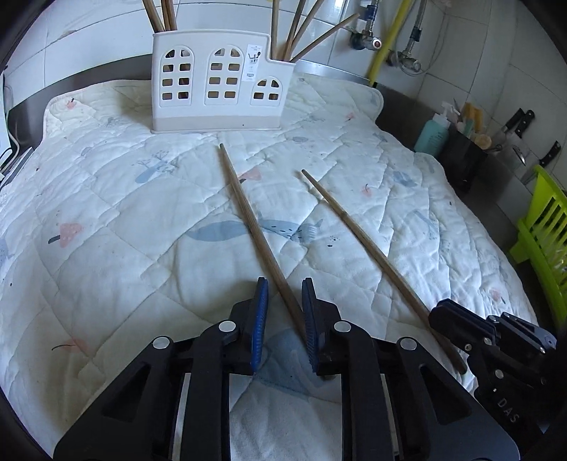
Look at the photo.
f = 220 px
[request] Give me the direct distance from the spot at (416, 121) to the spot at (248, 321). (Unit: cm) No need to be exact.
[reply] 67 cm
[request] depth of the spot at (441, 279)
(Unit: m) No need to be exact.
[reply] 0.16 m
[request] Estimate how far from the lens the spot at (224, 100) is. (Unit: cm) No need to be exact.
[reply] 24 cm
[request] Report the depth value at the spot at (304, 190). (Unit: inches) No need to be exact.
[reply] 8 in
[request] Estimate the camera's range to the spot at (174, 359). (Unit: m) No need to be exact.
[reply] 0.06 m
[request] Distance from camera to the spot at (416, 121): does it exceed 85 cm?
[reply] No
